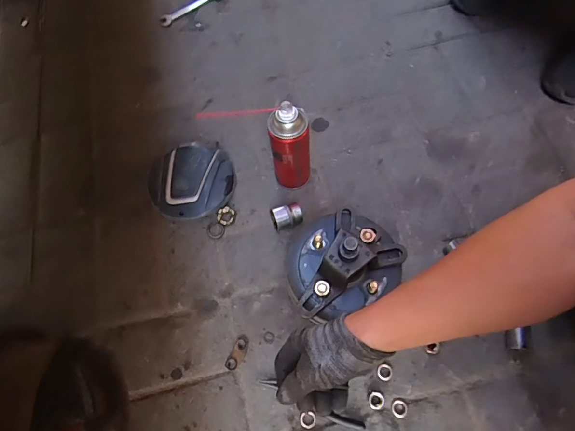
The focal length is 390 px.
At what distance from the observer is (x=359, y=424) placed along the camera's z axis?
1.688ft

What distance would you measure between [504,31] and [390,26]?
0.726 ft

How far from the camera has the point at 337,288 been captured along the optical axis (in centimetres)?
53.2

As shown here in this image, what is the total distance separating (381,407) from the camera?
0.525 m

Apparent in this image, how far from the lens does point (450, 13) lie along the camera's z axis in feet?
2.605

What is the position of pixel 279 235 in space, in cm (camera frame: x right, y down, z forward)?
(-1.4, 3.2, 63.0)

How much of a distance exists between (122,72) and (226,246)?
16.83 inches

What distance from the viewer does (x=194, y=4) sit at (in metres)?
0.829

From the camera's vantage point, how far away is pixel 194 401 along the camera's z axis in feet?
1.778

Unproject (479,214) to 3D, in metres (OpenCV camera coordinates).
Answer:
(0.310, -0.001, 0.627)

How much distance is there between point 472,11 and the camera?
77.5 centimetres

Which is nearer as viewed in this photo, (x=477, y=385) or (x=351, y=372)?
(x=351, y=372)

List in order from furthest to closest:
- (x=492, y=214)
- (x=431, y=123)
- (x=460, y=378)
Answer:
(x=431, y=123) → (x=492, y=214) → (x=460, y=378)

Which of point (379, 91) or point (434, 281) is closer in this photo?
point (434, 281)

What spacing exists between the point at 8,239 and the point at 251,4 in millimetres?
663

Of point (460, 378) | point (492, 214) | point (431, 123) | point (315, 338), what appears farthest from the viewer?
point (431, 123)

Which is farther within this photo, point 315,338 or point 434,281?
point 315,338

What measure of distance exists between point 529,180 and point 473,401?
14.40 inches

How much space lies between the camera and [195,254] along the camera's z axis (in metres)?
0.630

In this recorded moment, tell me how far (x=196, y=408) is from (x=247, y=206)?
0.313 metres

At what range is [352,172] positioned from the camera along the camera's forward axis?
0.669 m

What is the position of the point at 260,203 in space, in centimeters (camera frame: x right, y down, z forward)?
(-4.6, -2.0, 66.0)

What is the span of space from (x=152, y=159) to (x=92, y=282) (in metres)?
0.229
